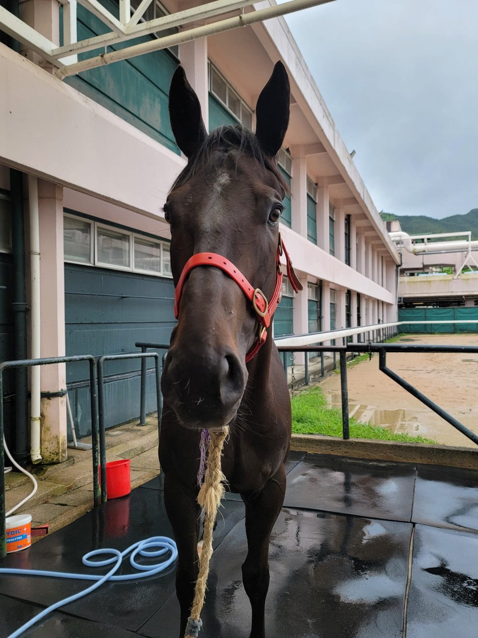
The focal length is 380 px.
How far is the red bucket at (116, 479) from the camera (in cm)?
330.5
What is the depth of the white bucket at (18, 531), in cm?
248.4
